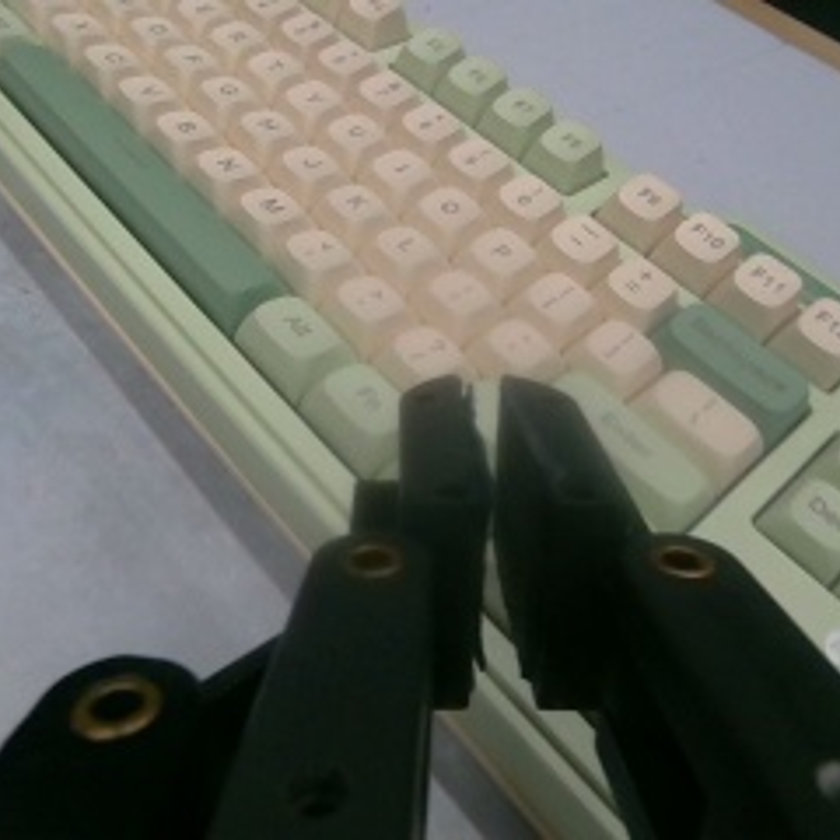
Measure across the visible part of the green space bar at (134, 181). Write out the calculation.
True span ≈ 1.6 cm
Edge pixels: (111, 205), (158, 158)
Apparent span = √((158 − 111)² + (205 − 158)²) = 66 px
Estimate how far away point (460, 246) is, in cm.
19.0
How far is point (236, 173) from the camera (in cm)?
18.8
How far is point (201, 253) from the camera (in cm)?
17.0
